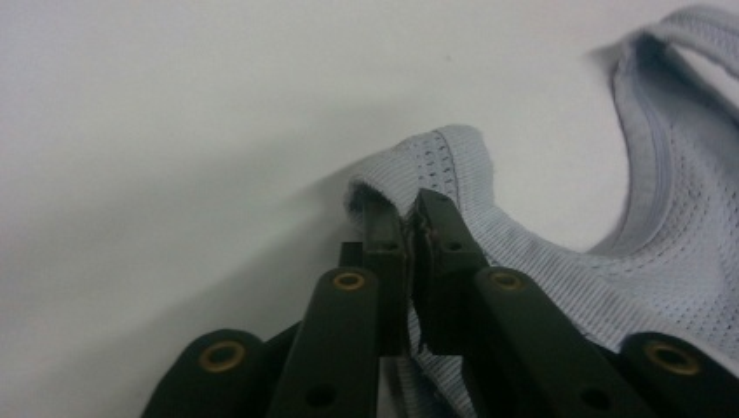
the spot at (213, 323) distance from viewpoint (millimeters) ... 97
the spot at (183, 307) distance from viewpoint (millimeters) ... 97
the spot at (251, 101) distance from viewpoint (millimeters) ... 125
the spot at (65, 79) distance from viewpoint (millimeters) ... 115
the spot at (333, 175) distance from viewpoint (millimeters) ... 120
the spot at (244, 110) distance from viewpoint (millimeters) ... 123
